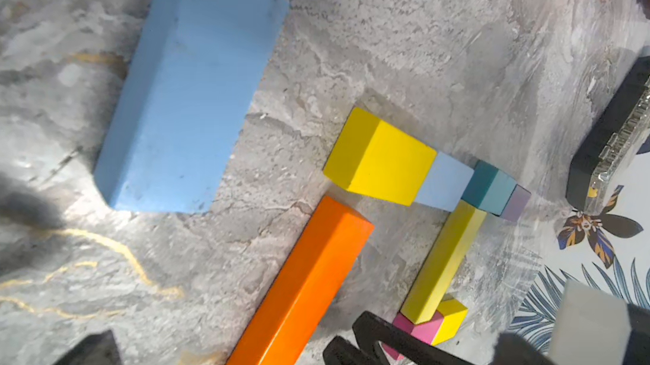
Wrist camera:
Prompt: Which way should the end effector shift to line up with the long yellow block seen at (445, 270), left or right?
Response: That's right.

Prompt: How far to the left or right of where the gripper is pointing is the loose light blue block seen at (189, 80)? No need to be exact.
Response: Maybe 1 inch to the left.

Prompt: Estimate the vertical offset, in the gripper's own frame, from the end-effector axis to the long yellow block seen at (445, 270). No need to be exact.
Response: It's 5 inches down in the gripper's frame.

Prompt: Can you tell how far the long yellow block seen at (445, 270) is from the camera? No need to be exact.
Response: 11 inches from the camera.

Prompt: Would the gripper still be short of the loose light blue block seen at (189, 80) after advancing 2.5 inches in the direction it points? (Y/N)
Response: N

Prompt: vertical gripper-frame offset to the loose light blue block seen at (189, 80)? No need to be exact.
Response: I'd say 2 inches up.

